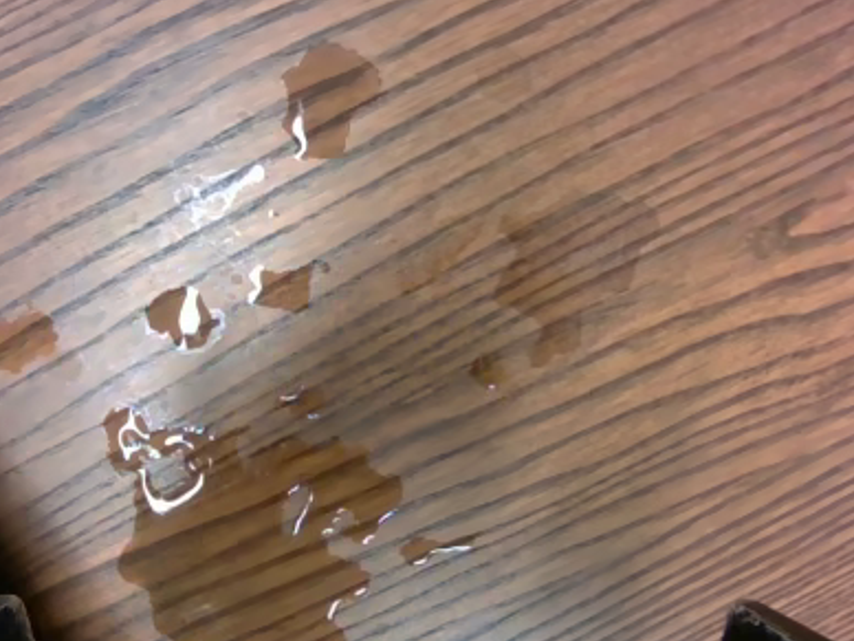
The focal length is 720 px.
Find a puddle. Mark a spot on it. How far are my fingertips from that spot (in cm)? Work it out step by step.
Where the fingertips would meet: pixel (370, 638), depth: about 9.5 cm
Puddle: pixel (331, 82), depth: about 18.8 cm
Ahead = object depth - fingertip depth = 18.8 - 9.5 = 9.3 cm
Right of the fingertips: about -1.1 cm
Down from the fingertips: about -11.2 cm
Straight-line distance = sqrt(ahead^2 + right^2 + down^2) = sqrt(9.3^2 + (-1.1)^2 + (-11.2)^2) = 14.6 cm
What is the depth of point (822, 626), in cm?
22.5
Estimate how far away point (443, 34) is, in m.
0.189
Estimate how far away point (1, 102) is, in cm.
18.2
